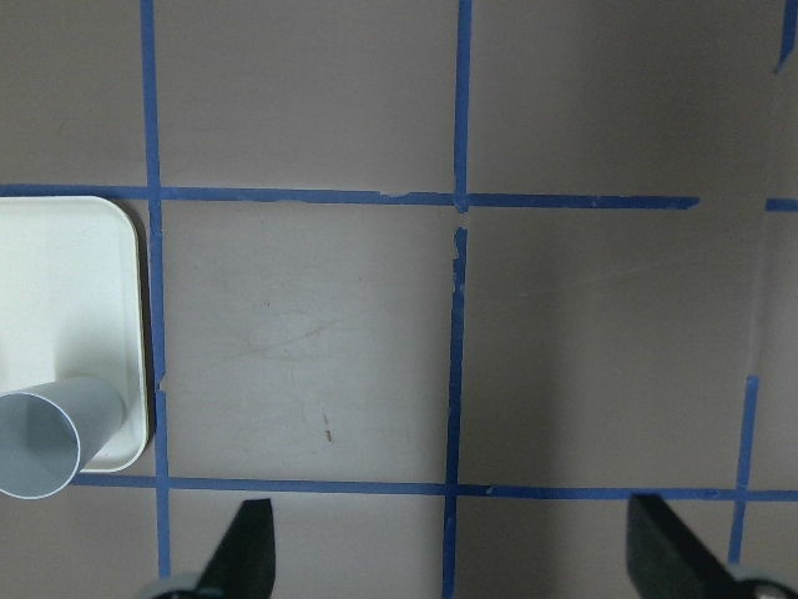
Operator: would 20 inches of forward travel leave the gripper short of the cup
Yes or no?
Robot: No.
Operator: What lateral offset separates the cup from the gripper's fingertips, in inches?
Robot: That's 11.6 inches to the left.
